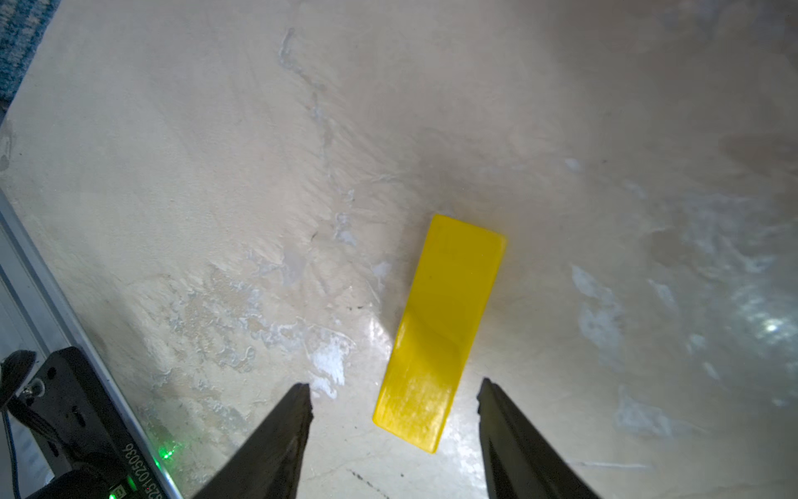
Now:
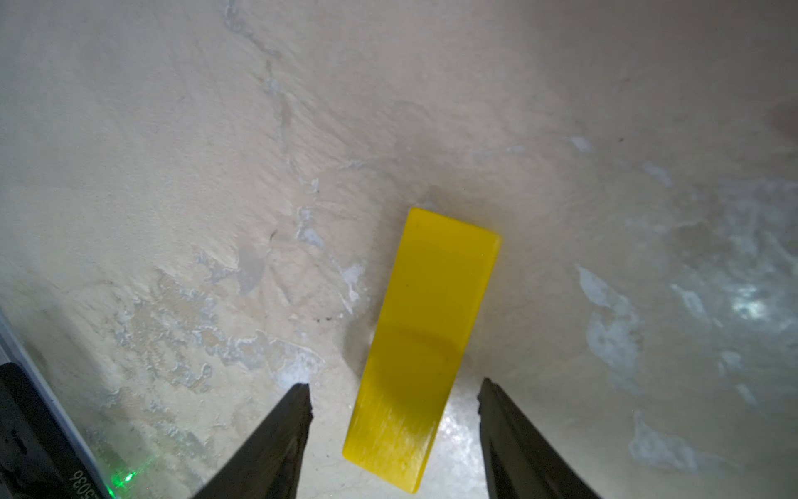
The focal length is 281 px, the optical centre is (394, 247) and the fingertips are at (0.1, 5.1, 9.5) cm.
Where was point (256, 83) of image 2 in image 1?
[303, 110]
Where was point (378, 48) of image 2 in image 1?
[407, 84]
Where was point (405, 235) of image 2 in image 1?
[428, 237]
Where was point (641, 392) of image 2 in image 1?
[624, 369]
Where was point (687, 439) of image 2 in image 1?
[663, 409]
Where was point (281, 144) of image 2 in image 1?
[323, 160]
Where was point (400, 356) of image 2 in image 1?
[422, 337]
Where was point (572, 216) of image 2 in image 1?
[565, 222]
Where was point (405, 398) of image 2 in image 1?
[425, 373]
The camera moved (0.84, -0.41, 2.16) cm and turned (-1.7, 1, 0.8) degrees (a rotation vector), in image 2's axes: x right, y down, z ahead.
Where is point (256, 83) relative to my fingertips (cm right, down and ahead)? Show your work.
Match in image 1: (303, 110)
Lens distortion: small
Without the rotation = (303, 110) rotated by (1.7, -1, -0.8) degrees = (294, 100)
Parallax in x = 294 - 256 = 38 px
Pixels from centre = 294 - 394 = -100 px
Depth = (focal length · move right - pixels from centre · move ahead) / parallax = (281 · 0.84 - (-100) · 2.16) / 38 = (236.04 - (-216)) / 38 = 452.04 / 38 = 11.9 cm
Right of the camera ≈ -5.9 cm
Down from the camera ≈ -6.5 cm
From the fingertips = (right, down, depth) - fingertips = (-5.9, -6.5, 11.9) - (0.1, 5.1, 9.5) = (-6.0, -11.6, 2.4) cm
If I closed now, would that point be between the fingertips? no
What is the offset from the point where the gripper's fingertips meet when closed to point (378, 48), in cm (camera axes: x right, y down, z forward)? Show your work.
Match in image 1: (407, 84)
Lens distortion: small
Without the rotation = (407, 84) rotated by (1.7, -1, -0.8) degrees = (400, 73)
Parallax in y = 73 - 48 = 25 px
Pixels from centre = 73 - 247 = -174 px
Depth = (focal length · move down - pixels from centre · move ahead) / parallax = (281 · (-0.41) - (-174) · 2.16) / 25 = (-115.21 - (-375.84)) / 25 = 260.63 / 25 = 10.4 cm
Right of the camera ≈ -0.6 cm
Down from the camera ≈ -6.9 cm
From the fingertips = (right, down, depth) - fingertips = (-0.6, -6.9, 10.4) - (0.1, 5.1, 9.5) = (-0.7, -12.0, 0.9) cm
If I closed now, would that point be between the fingertips? no
